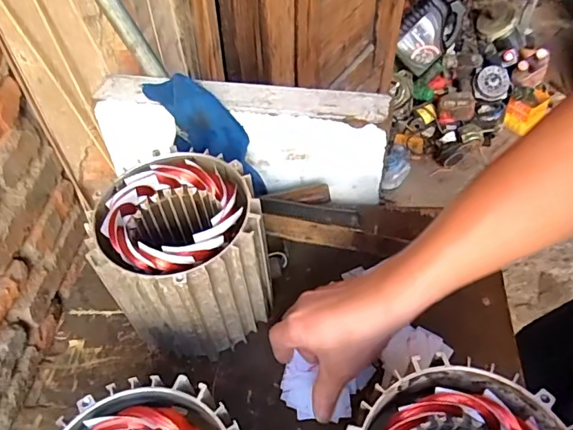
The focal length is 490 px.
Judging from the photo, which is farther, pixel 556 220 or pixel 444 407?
pixel 556 220

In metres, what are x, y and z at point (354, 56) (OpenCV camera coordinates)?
(0.154, -0.358, 1.096)

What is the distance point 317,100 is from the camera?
56.5cm

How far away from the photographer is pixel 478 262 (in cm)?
36.3

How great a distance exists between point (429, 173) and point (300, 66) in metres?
0.766

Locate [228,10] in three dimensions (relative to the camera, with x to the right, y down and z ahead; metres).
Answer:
(-0.098, -0.341, 0.812)

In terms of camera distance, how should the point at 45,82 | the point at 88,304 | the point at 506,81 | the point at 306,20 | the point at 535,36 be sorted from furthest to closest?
the point at 535,36 > the point at 506,81 > the point at 306,20 > the point at 45,82 > the point at 88,304

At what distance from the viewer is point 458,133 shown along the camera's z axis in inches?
58.79

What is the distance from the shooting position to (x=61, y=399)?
1.524 feet

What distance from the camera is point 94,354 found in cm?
49.4

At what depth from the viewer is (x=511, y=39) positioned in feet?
4.906

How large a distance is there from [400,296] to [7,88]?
0.569 m

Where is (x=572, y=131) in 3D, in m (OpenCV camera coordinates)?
(0.191, -0.056, 0.325)

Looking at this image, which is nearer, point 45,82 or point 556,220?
point 556,220

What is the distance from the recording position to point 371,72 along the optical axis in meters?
1.211

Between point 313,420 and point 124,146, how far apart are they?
395 mm

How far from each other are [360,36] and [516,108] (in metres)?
0.679

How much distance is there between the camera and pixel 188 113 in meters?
0.556

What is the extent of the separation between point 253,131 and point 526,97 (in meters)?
1.179

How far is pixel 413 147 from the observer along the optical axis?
1.573 metres

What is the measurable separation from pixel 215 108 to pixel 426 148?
3.787ft

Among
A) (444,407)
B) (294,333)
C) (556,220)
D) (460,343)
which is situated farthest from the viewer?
(460,343)

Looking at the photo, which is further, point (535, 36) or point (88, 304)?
point (535, 36)
